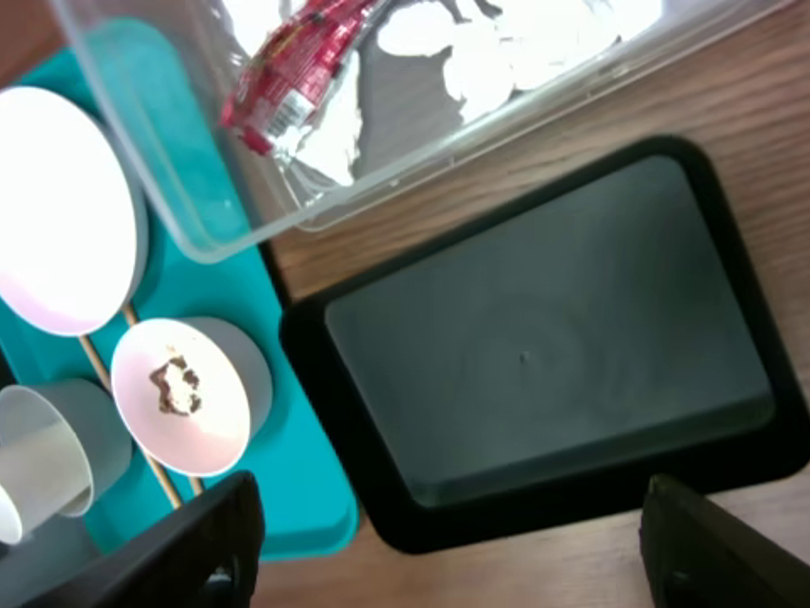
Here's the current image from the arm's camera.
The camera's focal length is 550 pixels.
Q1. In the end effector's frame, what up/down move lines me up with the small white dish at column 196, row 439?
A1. Down: 7.8 inches

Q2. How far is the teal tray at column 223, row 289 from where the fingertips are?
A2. 14.1 inches

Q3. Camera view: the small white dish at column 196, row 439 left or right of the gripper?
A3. Left

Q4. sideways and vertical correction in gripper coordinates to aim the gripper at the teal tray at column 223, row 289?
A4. Left: 6.7 inches, down: 3.6 inches

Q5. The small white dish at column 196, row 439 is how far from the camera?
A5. 16.4 inches

